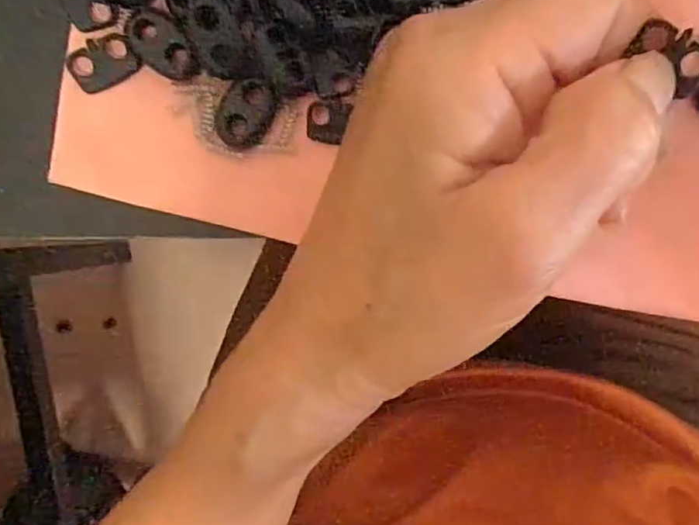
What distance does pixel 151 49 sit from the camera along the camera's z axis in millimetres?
189

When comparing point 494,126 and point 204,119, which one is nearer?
point 494,126

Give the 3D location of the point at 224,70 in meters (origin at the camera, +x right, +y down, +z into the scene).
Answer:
(-0.035, -0.054, 0.186)

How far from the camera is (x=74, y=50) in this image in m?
0.187

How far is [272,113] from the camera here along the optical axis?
0.622 ft

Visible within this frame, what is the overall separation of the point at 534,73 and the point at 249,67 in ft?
0.304

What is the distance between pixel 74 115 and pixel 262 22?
59mm

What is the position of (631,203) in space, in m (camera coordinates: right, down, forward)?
(0.092, -0.019, 0.190)

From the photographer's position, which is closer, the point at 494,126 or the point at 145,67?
the point at 494,126

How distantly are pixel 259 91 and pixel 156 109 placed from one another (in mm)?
31

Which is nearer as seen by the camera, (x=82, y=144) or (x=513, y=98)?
(x=513, y=98)

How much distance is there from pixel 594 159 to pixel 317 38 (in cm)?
9.8

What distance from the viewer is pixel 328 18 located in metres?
0.179

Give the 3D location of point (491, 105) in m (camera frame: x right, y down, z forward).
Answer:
(0.028, -0.031, 0.120)

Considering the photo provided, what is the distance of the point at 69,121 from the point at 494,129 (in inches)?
4.98

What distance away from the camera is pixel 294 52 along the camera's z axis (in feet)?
0.598

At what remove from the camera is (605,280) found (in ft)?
0.630

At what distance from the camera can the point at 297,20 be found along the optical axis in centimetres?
17.9

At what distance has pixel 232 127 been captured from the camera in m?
0.191

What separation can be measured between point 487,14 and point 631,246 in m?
0.106

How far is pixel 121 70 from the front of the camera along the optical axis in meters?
0.189
